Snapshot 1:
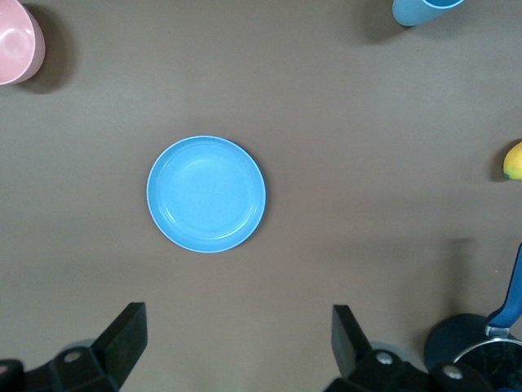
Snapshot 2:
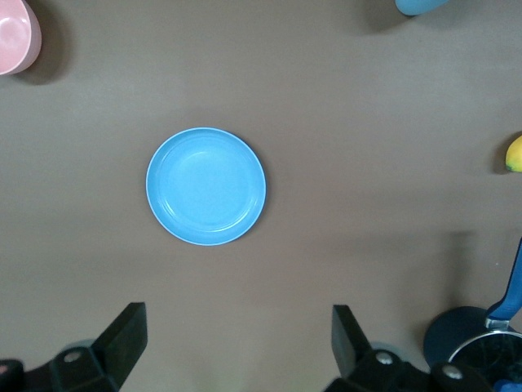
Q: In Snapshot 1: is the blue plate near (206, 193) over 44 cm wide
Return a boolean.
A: false
